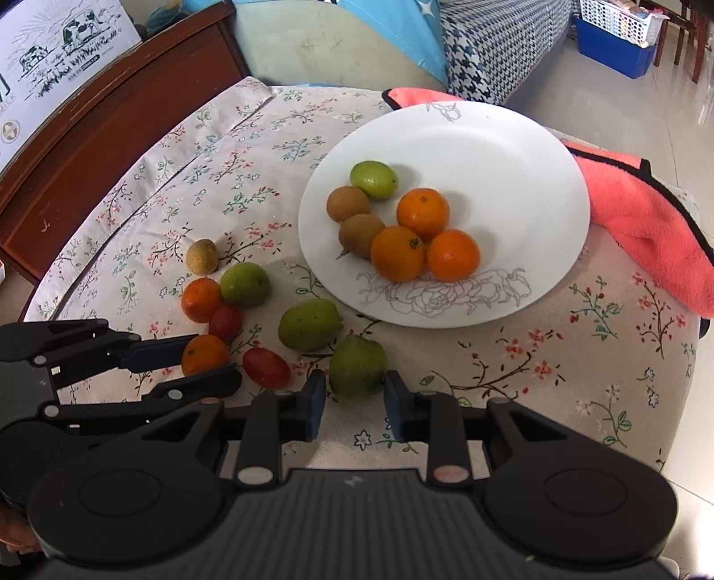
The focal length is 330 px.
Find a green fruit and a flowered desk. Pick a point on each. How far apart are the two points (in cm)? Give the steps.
Green fruit: pixel (357, 368), depth ~ 14.0 cm
Flowered desk: pixel (558, 357), depth ~ 15.6 cm
Gap across the image ~ 11.1 cm
Depth gap = 15.6 - 14.0 = 1.6 cm
Straight-line distance = sqrt(gap across the image**2 + depth gap**2) = sqrt(11.1**2 + 1.6**2) = 11.2 cm
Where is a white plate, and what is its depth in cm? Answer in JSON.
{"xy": [513, 147], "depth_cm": 20.9}
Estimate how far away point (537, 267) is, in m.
0.163
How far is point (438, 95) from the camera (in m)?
0.268
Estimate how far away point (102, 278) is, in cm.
29.7
